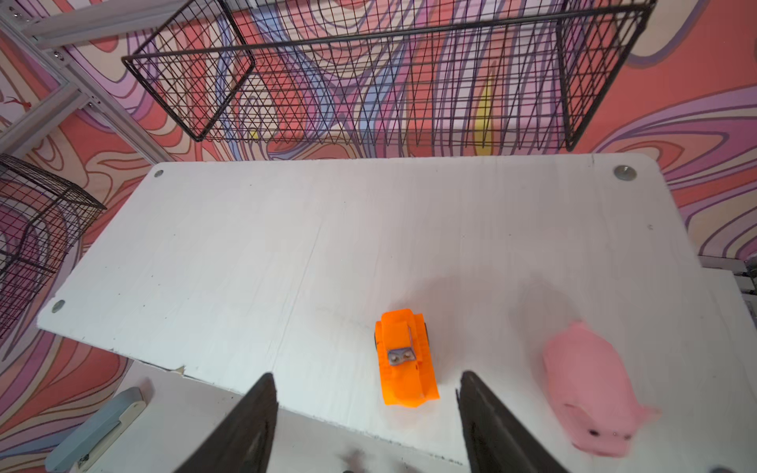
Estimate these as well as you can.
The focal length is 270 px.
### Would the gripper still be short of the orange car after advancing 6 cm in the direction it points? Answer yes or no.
No.

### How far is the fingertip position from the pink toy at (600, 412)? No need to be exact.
10 cm.

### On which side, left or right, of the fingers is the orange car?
Right.

